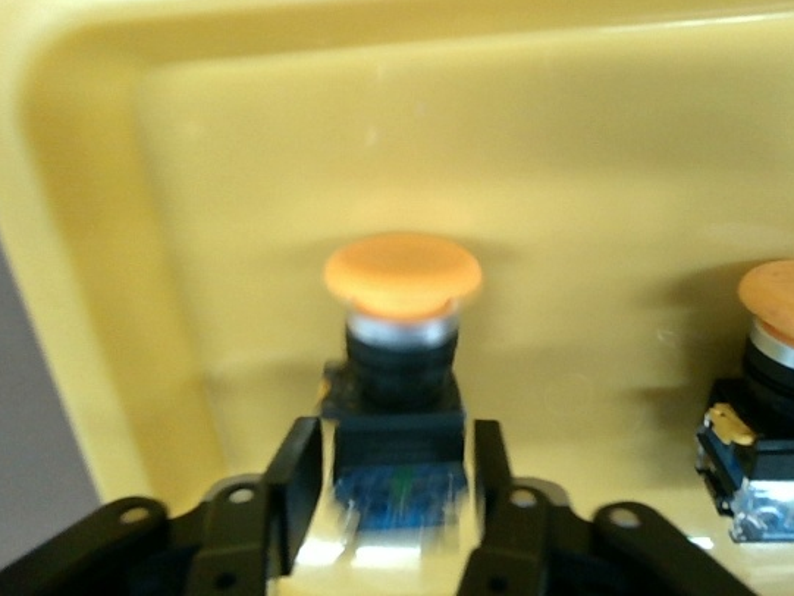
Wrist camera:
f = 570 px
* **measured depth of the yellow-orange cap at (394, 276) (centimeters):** 14.7
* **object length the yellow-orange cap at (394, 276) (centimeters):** 4.2
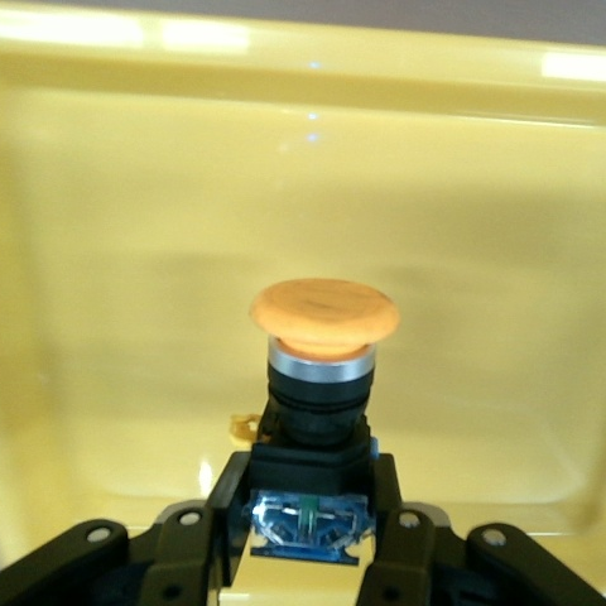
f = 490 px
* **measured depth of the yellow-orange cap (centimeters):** 12.9
